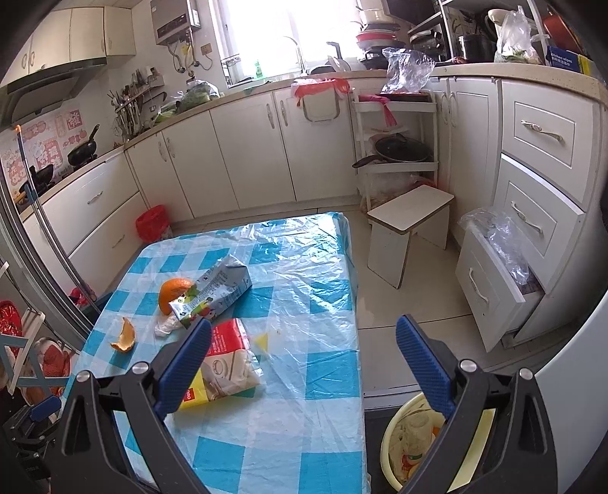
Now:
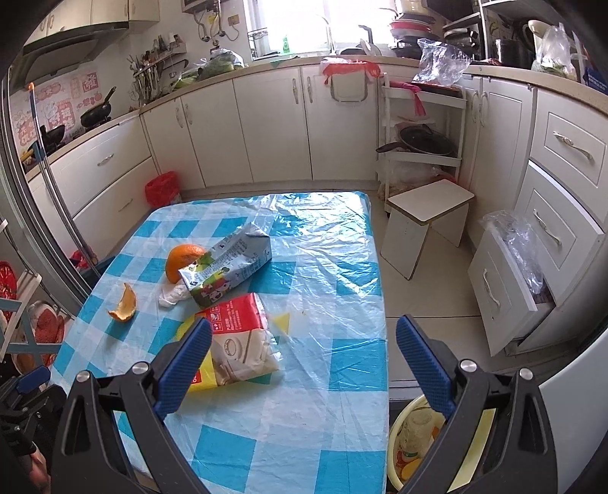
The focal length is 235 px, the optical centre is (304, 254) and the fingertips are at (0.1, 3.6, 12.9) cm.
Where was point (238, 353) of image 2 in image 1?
[224, 372]
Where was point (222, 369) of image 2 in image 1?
[211, 386]
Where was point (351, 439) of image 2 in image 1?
[328, 442]
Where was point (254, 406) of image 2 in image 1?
[241, 416]
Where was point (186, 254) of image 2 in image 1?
[176, 287]
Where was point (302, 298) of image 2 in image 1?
[280, 319]
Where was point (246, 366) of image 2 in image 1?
[232, 382]
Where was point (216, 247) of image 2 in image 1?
[201, 279]
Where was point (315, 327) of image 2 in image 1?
[291, 344]
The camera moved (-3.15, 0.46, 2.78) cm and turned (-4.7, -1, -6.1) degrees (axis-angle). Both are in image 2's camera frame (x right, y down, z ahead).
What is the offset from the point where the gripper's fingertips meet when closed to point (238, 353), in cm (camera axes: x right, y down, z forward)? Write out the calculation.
Match in image 1: (224, 372)
Lens distortion: too large to triangulate
Depth ≈ 20.8 cm
Right of the camera ≈ -6.4 cm
Down from the camera ≈ 9.7 cm
Offset = (right, down, depth) − fingertips = (-6.4, 9.7, 20.8) − (0.1, 3.6, 12.9) = (-6.5, 6.1, 7.9) cm
If I closed now, would that point be between the fingertips? no
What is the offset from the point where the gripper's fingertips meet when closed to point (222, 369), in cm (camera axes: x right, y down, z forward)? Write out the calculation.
Match in image 1: (211, 386)
Lens distortion: too large to triangulate
Depth ≈ 19.4 cm
Right of the camera ≈ -7.8 cm
Down from the camera ≈ 10.9 cm
Offset = (right, down, depth) − fingertips = (-7.8, 10.9, 19.4) − (0.1, 3.6, 12.9) = (-7.9, 7.3, 6.5) cm
If I closed now, would that point be between the fingertips? no
